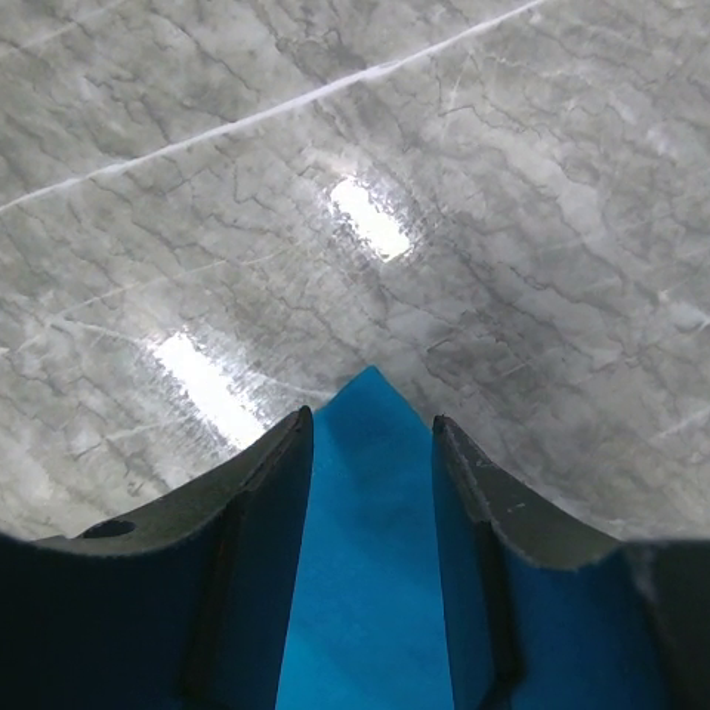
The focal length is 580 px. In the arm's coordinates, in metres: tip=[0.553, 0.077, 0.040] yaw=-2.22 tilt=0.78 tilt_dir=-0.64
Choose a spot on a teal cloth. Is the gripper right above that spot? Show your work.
Teal cloth: pixel (364, 650)
Going straight down, the gripper lands at: (375, 412)
Error right in the picture ≈ -0.003 m
Error up in the picture ≈ -0.076 m
Picture right, in the arm's axes = (cos(yaw), sin(yaw)) = (cos(-2.22), sin(-2.22)) = (-0.605, -0.797)
Picture up, in the arm's axes = (-sin(yaw), cos(yaw)) = (0.797, -0.605)
Move = error right · picture right + error up · picture up = -0.003 · (-0.605, -0.797) + (-0.076) · (0.797, -0.605) = (-0.059, 0.048) m
New position = tip + move = (0.553, 0.077) + (-0.059, 0.048) = (0.494, 0.125) m
Length of the move = √((-0.059)² + 0.048²) = 0.076 m
Lined up (within 0.02 m)? 0.076 ≥ 0.02, so no
